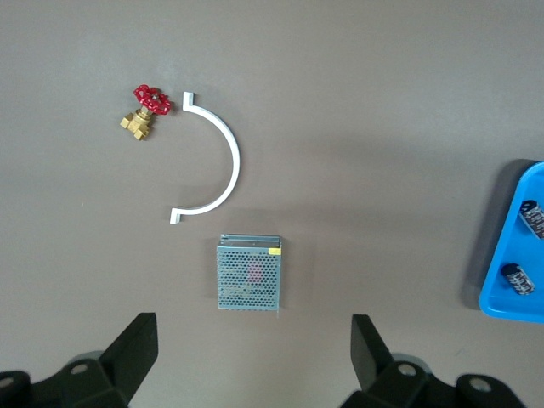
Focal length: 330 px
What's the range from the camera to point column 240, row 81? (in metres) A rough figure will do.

~0.48 metres

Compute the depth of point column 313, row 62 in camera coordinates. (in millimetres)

~468 millimetres

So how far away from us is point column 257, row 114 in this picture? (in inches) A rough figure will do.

~19 inches

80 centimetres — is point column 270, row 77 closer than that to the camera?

yep

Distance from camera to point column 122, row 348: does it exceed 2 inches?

yep

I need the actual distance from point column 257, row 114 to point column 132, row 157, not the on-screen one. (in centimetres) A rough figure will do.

~20 centimetres

